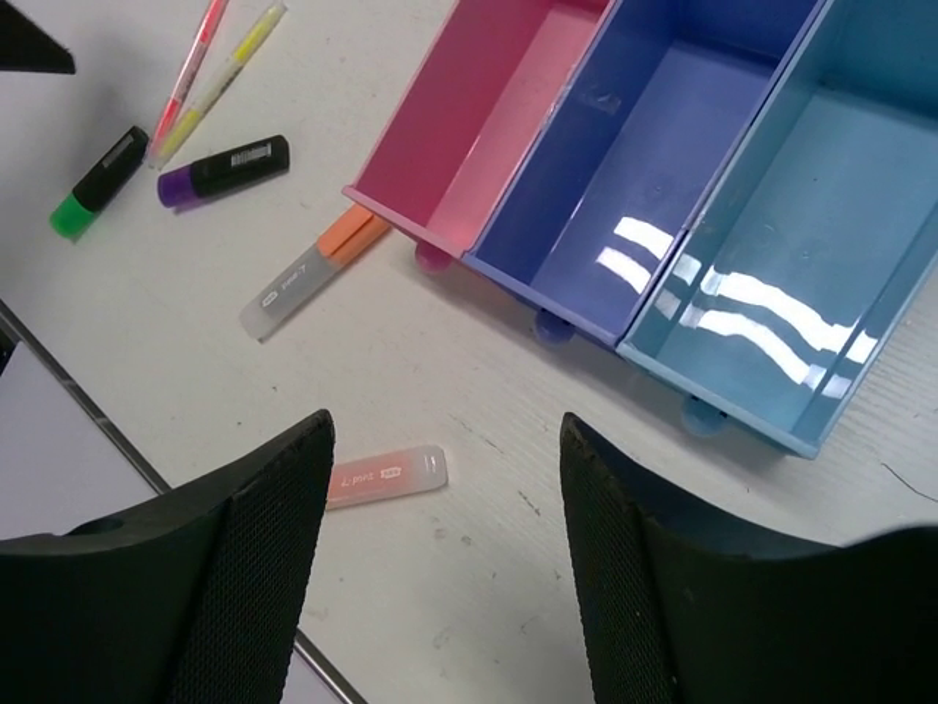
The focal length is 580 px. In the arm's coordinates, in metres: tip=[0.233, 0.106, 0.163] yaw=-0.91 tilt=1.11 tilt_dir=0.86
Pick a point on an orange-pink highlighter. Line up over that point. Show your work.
Orange-pink highlighter: at (392, 475)
Where the gripper would land: (569, 446)
Offset right in the picture ≈ -0.094 m
Offset up in the picture ≈ -0.015 m
Picture right, in the arm's axes = (cos(yaw), sin(yaw)) = (cos(-0.91), sin(-0.91)) = (0.614, -0.790)
Picture up, in the arm's axes = (-sin(yaw), cos(yaw)) = (0.790, 0.614)
Move = offset right × picture right + offset up × picture up = -0.094 × (0.614, -0.790) + (-0.015) × (0.790, 0.614) = (-0.070, 0.065) m
Goal = tip + move = (0.233, 0.106) + (-0.070, 0.065) = (0.163, 0.171) m
Length of the move = √((-0.070)² + 0.065²) = 0.096 m
Already lined up (within 0.02 m)? 0.096 ≥ 0.02, so no
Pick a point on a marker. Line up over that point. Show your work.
Marker: at (119, 165)
Where the gripper would land: (569, 446)
Offset right in the picture ≈ -0.341 m
Offset up in the picture ≈ 0.216 m
Picture right, in the arm's axes = (cos(yaw), sin(yaw)) = (cos(-0.91), sin(-0.91)) = (0.614, -0.790)
Picture up, in the arm's axes = (-sin(yaw), cos(yaw)) = (0.790, 0.614)
Move = offset right × picture right + offset up × picture up = -0.341 × (0.614, -0.790) + 0.216 × (0.790, 0.614) = (-0.039, 0.402) m
Goal = tip + move = (0.233, 0.106) + (-0.039, 0.402) = (0.194, 0.508) m
Length of the move = √((-0.039)² + 0.402²) = 0.404 m
Already lined up (within 0.02 m)? 0.404 ≥ 0.02, so no
